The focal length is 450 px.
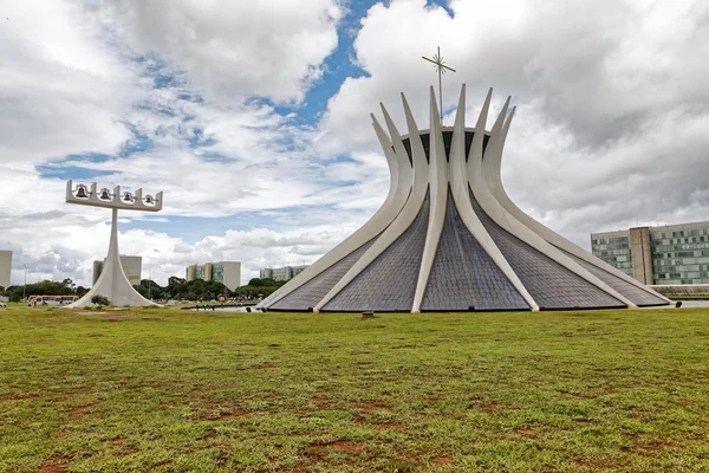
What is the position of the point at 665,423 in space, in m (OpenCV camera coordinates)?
(3.26, 1.96, 4.68)

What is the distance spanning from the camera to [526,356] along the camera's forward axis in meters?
8.98

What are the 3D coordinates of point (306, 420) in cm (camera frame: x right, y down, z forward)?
(-54, 206, 501)

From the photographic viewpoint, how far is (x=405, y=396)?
5996 mm

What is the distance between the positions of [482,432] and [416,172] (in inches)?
1266

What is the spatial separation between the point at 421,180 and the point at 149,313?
21.7 m

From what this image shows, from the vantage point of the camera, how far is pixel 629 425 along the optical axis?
4.66m

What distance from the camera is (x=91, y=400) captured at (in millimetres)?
6059

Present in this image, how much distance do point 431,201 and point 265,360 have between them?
86.8 feet

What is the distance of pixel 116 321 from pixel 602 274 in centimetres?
2989

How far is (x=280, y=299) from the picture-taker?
3206 cm

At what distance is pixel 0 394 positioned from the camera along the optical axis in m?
6.49

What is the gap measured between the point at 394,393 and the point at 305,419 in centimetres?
160

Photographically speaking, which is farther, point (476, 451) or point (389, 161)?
point (389, 161)

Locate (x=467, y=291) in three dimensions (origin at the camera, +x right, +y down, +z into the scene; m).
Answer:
(6.67, 3.25, 26.44)

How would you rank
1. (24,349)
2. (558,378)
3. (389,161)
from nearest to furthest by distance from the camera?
(558,378) < (24,349) < (389,161)

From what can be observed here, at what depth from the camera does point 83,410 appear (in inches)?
220

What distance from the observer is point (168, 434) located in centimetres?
462

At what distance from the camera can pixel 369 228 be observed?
3500cm

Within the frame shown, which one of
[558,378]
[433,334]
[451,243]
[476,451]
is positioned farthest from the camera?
[451,243]

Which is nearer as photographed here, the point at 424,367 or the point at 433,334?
the point at 424,367

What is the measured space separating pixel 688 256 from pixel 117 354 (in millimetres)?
81207

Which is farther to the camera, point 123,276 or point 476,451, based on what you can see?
point 123,276
